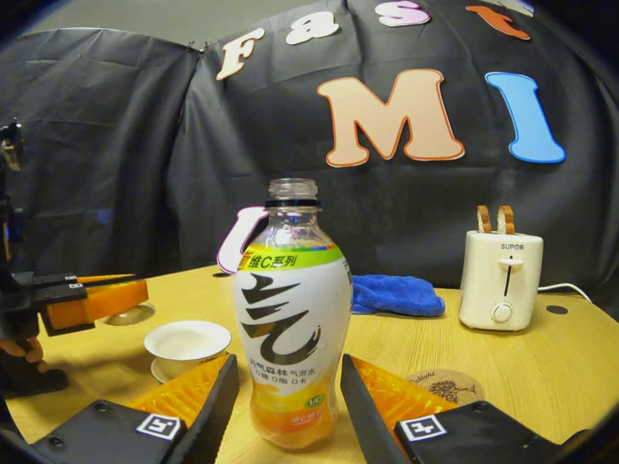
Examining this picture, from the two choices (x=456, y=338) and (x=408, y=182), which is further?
(x=408, y=182)

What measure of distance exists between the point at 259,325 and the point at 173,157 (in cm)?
124.2

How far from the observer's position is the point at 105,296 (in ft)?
0.592

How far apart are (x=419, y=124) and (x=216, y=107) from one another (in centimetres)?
85.2

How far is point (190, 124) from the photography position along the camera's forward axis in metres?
1.034

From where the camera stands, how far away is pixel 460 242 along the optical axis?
0.583m

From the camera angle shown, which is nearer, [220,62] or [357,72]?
[357,72]

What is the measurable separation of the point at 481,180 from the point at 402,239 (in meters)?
0.285

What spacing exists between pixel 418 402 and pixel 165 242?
4.006 feet

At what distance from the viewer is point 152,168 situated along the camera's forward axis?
0.993 meters

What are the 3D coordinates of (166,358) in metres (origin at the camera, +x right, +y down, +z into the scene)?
(-0.125, 0.126, 0.175)

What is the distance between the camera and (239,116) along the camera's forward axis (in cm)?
91.3

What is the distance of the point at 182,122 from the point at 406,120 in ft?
3.402

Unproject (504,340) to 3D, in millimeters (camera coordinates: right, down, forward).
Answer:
(305, 181, 276)

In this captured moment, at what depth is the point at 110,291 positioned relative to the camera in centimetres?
18.9

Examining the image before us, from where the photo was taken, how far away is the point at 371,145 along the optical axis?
0.672 m

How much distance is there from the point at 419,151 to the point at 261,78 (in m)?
0.693

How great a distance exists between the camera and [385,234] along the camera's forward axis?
0.686m

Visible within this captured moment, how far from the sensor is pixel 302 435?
0.121 m

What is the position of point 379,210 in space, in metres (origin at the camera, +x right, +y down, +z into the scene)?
(0.194, -0.068, 0.687)

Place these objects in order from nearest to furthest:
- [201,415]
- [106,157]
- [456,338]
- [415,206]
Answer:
[201,415] → [456,338] → [415,206] → [106,157]

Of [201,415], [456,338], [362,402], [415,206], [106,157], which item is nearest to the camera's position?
[201,415]

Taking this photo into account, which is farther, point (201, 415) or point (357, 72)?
point (357, 72)
